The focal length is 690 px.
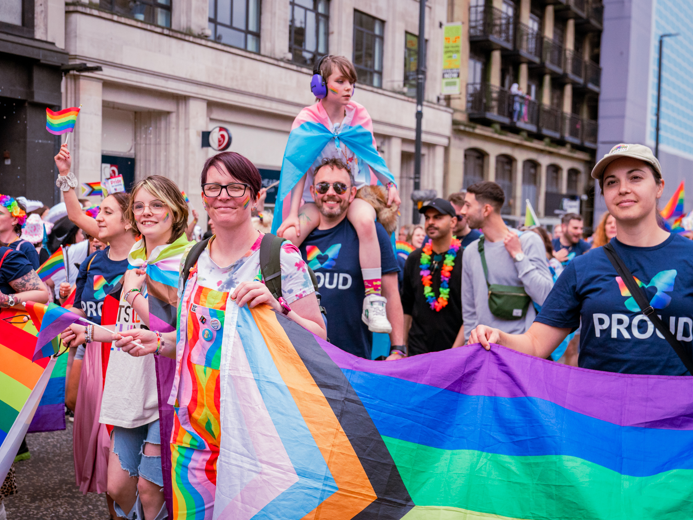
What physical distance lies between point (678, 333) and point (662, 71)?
153ft

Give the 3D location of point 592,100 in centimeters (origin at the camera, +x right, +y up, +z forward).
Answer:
(1474, 955, 4123)

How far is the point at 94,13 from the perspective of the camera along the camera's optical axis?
542 inches

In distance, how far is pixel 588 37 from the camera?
39862 millimetres

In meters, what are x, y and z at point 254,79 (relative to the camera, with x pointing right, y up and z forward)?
(-2.35, 4.64, 17.74)

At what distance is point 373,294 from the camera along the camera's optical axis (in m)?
4.15

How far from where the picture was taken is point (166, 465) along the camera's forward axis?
10.4 ft

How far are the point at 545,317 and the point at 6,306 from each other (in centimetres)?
350

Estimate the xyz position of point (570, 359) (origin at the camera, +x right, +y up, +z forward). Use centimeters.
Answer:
(184, -81, 565)

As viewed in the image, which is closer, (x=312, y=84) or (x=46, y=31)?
(x=312, y=84)

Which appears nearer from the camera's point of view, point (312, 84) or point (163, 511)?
point (163, 511)

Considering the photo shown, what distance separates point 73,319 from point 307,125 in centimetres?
200

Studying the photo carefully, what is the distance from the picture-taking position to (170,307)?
3.44m

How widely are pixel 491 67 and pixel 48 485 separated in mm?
29024

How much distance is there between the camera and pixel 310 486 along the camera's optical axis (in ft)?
8.62

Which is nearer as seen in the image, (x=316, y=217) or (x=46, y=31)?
(x=316, y=217)

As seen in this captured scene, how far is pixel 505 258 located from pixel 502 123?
27.3m

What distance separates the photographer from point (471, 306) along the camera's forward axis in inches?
212

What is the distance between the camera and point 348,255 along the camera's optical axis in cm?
421

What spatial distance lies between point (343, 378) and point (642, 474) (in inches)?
46.6

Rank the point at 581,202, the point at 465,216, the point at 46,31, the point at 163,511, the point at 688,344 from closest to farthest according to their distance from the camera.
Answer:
the point at 688,344
the point at 163,511
the point at 465,216
the point at 46,31
the point at 581,202

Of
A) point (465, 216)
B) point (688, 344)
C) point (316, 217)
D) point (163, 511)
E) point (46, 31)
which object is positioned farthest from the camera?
point (46, 31)

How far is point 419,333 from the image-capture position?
225 inches
